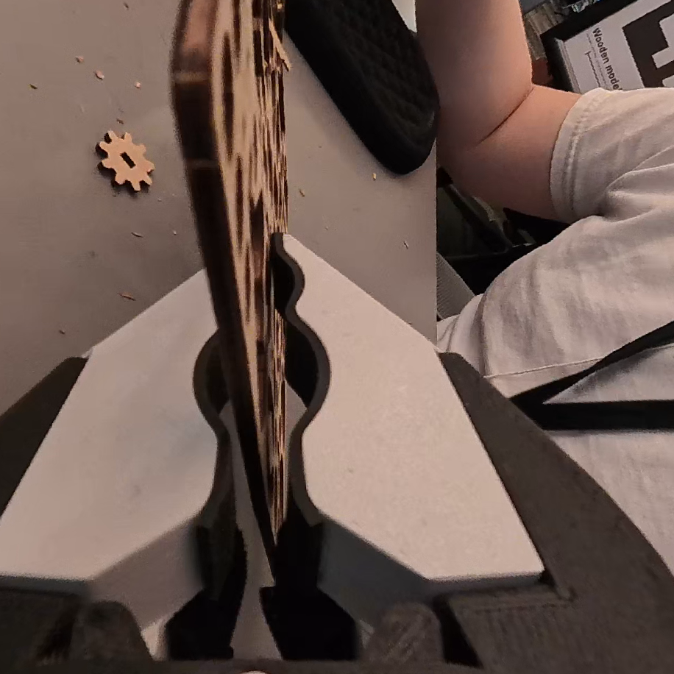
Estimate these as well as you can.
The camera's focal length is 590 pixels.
(1) The spot at pixel 32,85 nearer to the lens than the spot at pixel 411,332? Yes or no?
Solution: no
(2) How far does the spot at pixel 261,527 lie from the point of view of this shot?
Solution: 130 millimetres
(3) Camera-to-spot at pixel 559,81 range?
Solution: 837 millimetres
(4) Work out which of the spot at pixel 276,224 and the spot at pixel 136,412 is closer to the camera.
Solution: the spot at pixel 136,412
(5) What distance is there between the spot at pixel 32,85 and the spot at pixel 559,81?
Solution: 820 millimetres
(6) Quick sanity check: the spot at pixel 625,357 more than 200 millimetres out from the camera? Yes or no?
Solution: yes
(7) Please estimate how far the spot at pixel 411,332 lies from the spot at pixel 136,412.
Solution: 47 millimetres
